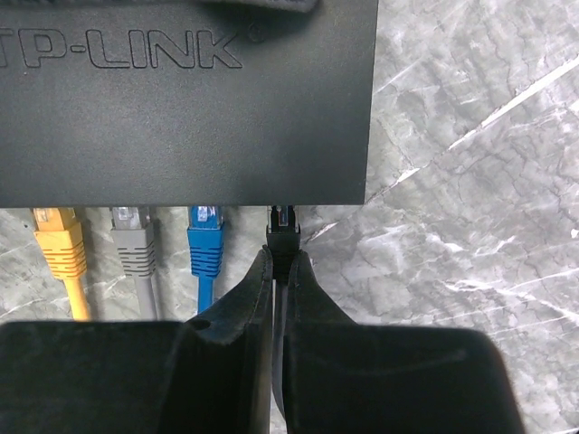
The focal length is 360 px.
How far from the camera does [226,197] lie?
121 mm

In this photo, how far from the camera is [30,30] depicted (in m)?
0.10

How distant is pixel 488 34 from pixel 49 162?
0.16 m

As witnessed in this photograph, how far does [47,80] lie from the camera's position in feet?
0.35

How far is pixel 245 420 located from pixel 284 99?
3.41 inches

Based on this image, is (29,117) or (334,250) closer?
(29,117)

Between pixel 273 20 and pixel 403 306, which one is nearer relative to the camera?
pixel 273 20

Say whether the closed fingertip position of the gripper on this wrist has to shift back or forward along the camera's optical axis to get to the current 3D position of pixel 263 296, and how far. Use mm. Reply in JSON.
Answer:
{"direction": "back", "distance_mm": 54}

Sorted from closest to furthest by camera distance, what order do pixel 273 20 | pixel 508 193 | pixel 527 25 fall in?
1. pixel 273 20
2. pixel 527 25
3. pixel 508 193

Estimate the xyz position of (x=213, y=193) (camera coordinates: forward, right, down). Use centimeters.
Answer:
(12.0, -2.8, -0.7)

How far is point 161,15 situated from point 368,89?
0.07 m

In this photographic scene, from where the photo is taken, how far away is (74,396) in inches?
1.18

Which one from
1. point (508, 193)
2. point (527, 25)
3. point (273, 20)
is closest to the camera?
point (273, 20)

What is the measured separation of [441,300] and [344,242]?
5.7 cm

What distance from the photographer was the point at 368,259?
0.16 metres

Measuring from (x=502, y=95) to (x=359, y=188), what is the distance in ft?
0.24

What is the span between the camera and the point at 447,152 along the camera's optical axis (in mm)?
144

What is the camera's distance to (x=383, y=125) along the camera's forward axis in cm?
14.0

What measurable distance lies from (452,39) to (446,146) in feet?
0.13

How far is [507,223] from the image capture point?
0.511ft

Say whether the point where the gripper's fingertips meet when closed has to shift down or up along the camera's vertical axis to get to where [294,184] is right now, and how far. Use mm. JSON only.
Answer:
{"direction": "up", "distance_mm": 29}

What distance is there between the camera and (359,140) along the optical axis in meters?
0.12

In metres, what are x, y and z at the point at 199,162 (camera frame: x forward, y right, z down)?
(0.116, -0.032, -0.017)

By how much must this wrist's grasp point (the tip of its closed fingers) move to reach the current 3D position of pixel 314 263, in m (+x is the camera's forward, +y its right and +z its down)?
(0.009, 0.013, 0.003)

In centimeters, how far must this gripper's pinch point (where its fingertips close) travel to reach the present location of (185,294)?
4.9

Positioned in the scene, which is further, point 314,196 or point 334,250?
point 334,250

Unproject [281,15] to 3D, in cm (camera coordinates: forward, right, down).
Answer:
(10.3, -0.4, -5.8)
